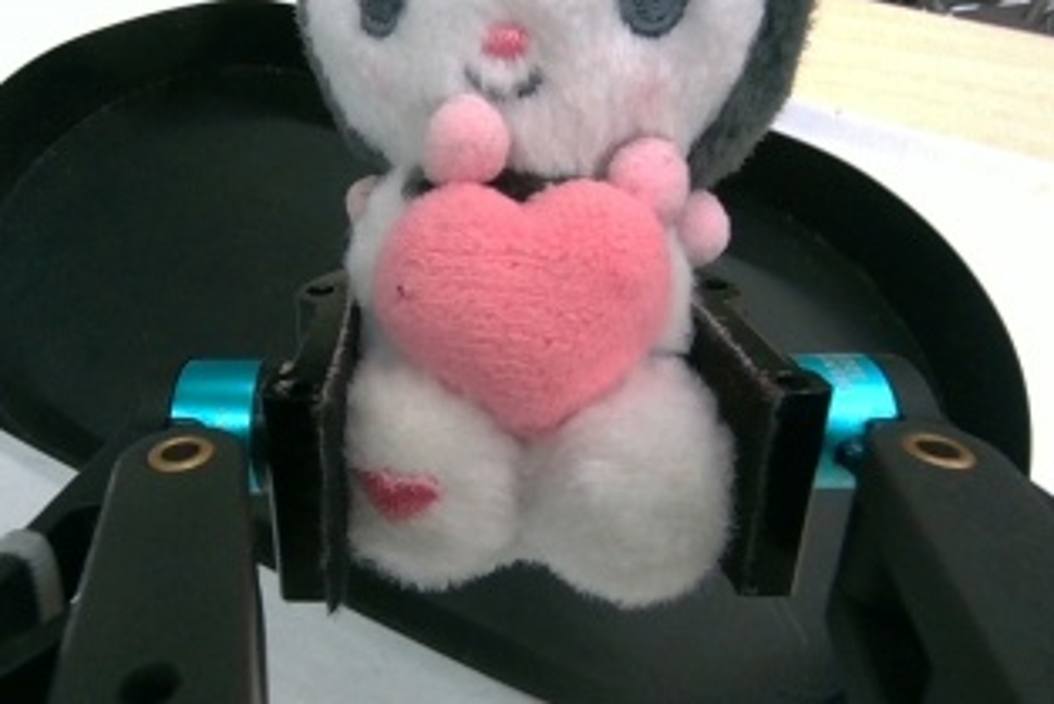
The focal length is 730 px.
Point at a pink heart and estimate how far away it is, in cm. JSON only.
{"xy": [520, 288], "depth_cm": 7.5}
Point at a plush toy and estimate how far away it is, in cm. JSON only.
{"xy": [557, 38], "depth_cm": 7.9}
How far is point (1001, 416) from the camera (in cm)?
16.4
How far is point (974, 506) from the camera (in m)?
0.061
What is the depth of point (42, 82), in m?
0.243
